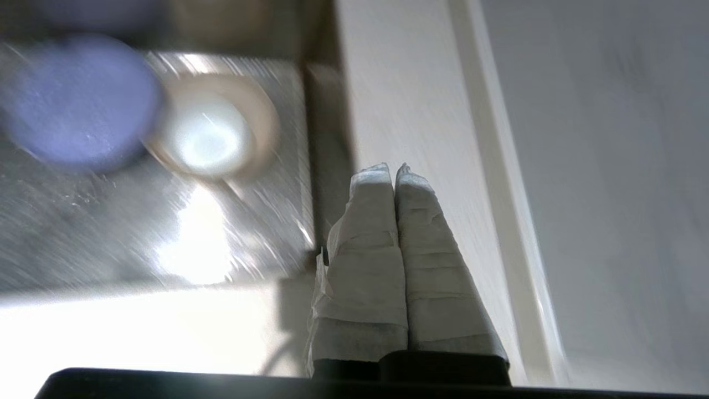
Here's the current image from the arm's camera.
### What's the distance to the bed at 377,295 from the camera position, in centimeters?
Not in the image.

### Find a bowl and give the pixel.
208,138

